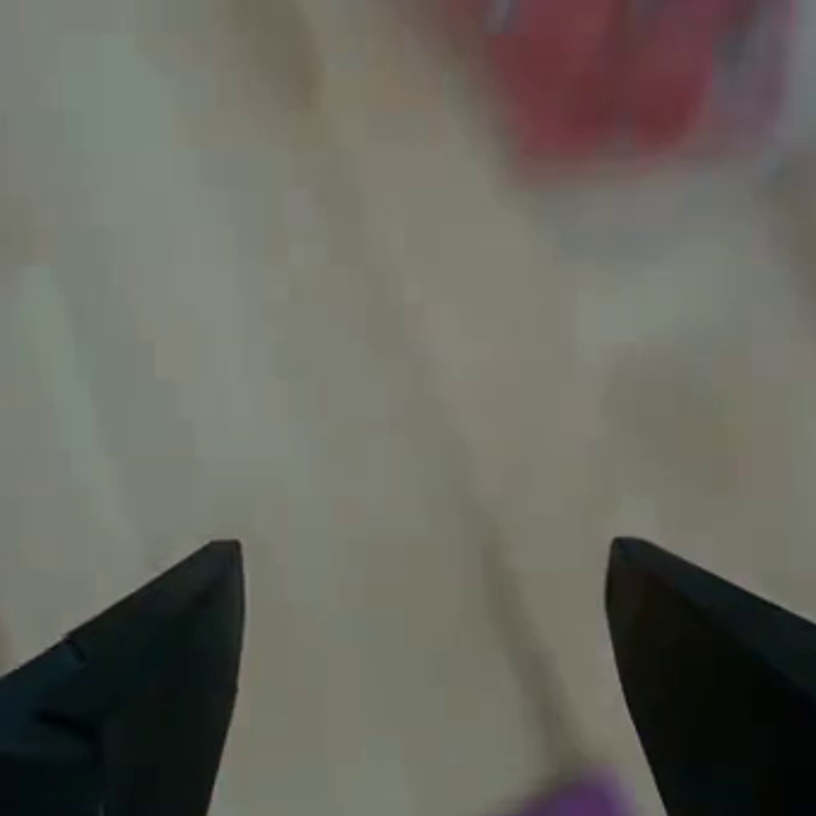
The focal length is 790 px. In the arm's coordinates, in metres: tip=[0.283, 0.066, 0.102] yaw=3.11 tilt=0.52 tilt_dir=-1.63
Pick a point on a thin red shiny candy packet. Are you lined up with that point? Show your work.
Thin red shiny candy packet: pixel (634, 75)
Spot straight below the gripper: (365, 565)
Gap right in the picture ≈ 0.080 m
Gap up in the picture ≈ 0.143 m
Picture right, in the arm's axes = (cos(yaw), sin(yaw)) = (cos(3.11), sin(3.11)) = (-1.000, 0.032)
Picture up, in the arm's axes = (-sin(yaw), cos(yaw)) = (-0.032, -1.000)
Move = gap right × picture right + gap up × picture up = 0.080 × (-1.000, 0.032) + 0.143 × (-0.032, -1.000) = (-0.085, -0.140) m
Goal = tip + move = (0.283, 0.066) + (-0.085, -0.140) = (0.198, -0.074) m
Length of the move = √((-0.085)² + (-0.140)²) = 0.164 m
Lined up (within 0.02 m)? 0.164 ≥ 0.02, so no
